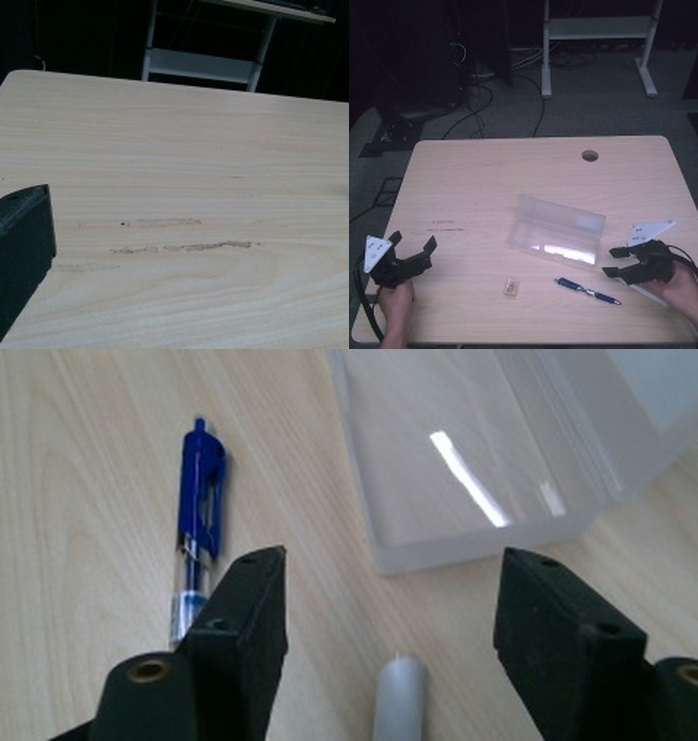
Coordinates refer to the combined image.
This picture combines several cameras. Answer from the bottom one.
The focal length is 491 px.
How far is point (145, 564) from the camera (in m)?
0.170
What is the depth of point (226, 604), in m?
0.079
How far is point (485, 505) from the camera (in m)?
0.168
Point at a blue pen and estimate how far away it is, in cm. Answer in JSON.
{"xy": [201, 503], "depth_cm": 16.8}
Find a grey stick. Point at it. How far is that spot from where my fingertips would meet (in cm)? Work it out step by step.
Where the fingertips would meet: at (382, 575), depth ≈ 11.2 cm
Grey stick: at (397, 726), depth ≈ 12.9 cm
Forward = object depth − fingertip depth = 12.9 − 11.2 = 1.7 cm
Right of the fingertips ≈ 0.5 cm
Down from the fingertips ≈ 4.1 cm
Total distance = √(forward² + right² + down²) = √(1.7² + 0.5² + 4.1²) = 4.5 cm
